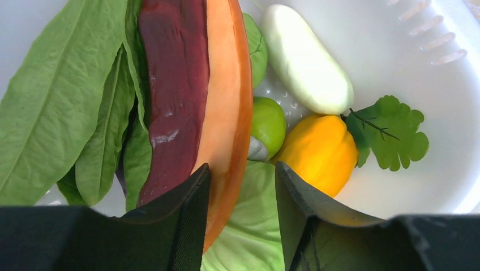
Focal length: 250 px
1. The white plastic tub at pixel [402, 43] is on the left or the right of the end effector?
right
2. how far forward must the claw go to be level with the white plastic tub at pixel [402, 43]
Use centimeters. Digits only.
7.0
